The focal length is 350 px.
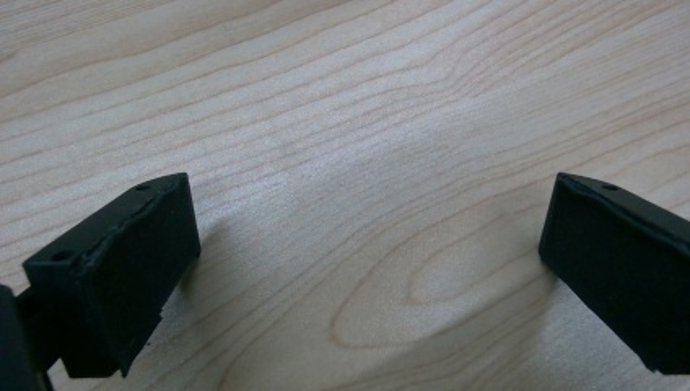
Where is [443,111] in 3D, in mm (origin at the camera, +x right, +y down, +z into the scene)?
(33, -28, 117)

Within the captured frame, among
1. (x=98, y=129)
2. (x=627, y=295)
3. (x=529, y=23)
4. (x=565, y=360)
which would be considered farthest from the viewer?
(x=529, y=23)

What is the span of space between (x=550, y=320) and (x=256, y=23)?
13.4cm

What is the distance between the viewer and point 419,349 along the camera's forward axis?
9.0 cm

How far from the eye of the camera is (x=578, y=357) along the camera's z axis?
90mm

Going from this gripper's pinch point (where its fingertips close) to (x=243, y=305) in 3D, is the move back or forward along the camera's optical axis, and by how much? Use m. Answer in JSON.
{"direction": "back", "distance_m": 0.018}

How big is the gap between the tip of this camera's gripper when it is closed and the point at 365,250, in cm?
1.9

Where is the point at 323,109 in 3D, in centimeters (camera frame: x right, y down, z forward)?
(-0.7, -2.8, 11.6)

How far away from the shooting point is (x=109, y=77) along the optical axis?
0.118 meters

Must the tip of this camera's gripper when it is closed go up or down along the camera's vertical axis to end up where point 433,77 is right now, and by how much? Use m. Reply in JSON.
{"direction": "up", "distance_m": 0.043}

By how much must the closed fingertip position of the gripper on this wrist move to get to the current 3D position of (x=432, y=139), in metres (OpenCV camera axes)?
(0.018, -0.020, 0.001)

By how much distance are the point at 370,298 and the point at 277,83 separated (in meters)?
0.076

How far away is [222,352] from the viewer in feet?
0.291

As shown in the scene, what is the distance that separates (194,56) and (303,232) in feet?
0.246

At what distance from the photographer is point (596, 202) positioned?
71 millimetres

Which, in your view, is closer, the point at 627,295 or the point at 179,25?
the point at 627,295

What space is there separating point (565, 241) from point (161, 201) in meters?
0.088

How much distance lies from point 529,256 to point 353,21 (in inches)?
3.93

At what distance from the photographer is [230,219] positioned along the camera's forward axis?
0.102m

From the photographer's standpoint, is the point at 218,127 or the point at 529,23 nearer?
the point at 218,127

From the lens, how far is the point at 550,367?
89mm

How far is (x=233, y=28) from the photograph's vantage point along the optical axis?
127mm

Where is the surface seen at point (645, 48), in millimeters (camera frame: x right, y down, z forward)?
(111, -55, 130)

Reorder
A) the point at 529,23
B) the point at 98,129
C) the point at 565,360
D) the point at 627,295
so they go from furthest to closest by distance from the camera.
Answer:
the point at 529,23, the point at 98,129, the point at 565,360, the point at 627,295

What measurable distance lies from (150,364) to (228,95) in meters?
0.082

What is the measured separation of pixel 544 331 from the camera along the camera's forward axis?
92mm
